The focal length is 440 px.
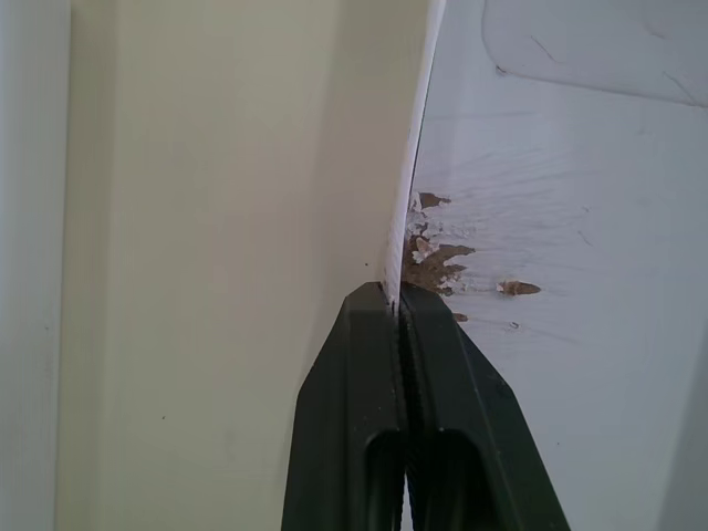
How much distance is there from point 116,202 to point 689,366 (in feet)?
0.49

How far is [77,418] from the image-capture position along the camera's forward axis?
11.2 cm

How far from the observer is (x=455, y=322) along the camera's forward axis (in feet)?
0.25

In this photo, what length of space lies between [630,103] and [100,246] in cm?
13.3

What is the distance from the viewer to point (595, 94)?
0.333 ft

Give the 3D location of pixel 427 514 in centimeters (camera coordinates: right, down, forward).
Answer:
(1.1, 3.6, 6.2)

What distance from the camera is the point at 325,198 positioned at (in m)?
0.10

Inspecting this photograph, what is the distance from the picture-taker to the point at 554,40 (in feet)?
0.33

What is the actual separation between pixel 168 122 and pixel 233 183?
0.02 metres

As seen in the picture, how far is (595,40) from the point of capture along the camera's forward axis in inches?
3.92

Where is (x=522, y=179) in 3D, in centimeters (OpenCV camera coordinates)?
(4.2, -2.0, 10.3)

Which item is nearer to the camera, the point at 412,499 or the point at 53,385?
the point at 412,499

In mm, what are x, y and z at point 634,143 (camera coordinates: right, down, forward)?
(69, -29, 103)

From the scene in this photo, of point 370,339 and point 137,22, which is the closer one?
point 370,339

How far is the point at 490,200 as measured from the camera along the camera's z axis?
0.340ft

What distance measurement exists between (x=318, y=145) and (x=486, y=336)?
6.1 centimetres

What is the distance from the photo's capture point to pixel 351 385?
6.4cm

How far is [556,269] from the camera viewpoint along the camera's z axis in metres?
0.11

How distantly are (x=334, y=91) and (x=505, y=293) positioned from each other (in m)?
0.06

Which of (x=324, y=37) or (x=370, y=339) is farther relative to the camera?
(x=324, y=37)
